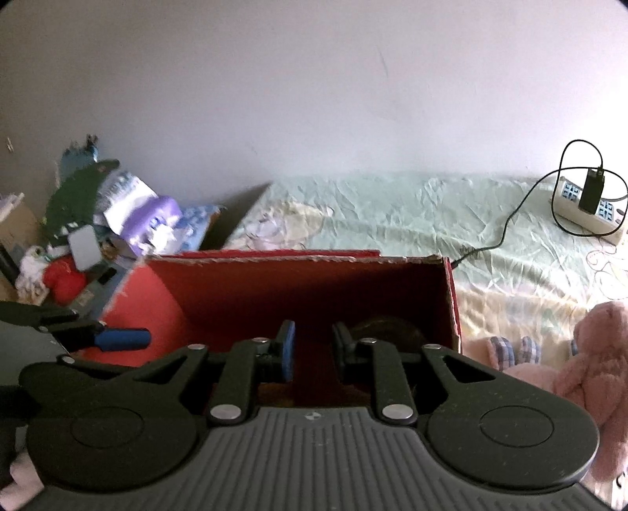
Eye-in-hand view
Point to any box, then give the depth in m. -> <243, 298>, 0.29 metres
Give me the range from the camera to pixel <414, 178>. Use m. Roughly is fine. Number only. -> 0.56
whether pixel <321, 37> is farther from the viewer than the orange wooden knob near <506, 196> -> Orange wooden knob not visible
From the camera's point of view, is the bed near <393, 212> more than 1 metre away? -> No
